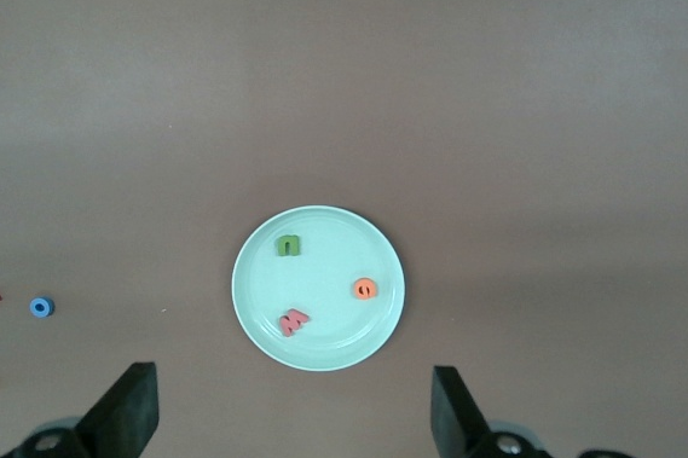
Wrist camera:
[request] Determine if the end effector, advanced 7 inches along its pointing direction, would still be short of the blue plate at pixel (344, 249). Write 1 for yes and 0 for no.
[reply] 1
[request] I need to center on the blue plate. Shift left or right?
[reply] Right
